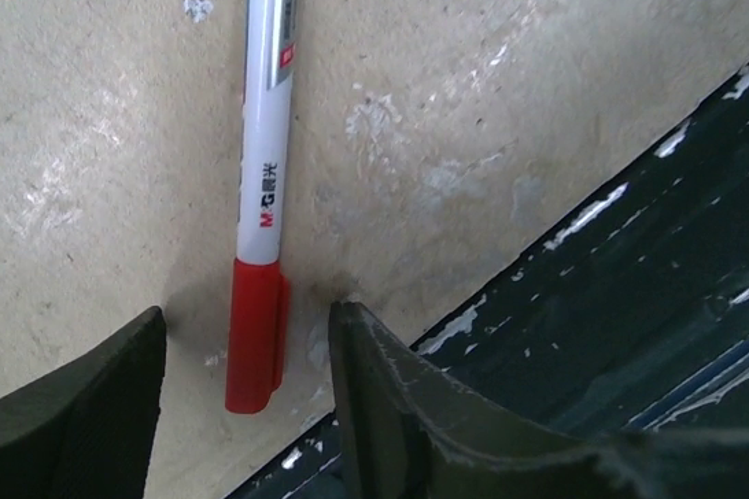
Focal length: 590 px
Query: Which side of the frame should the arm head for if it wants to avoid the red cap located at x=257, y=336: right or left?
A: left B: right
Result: B: right
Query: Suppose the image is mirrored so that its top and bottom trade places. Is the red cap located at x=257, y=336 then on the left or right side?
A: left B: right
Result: A: left
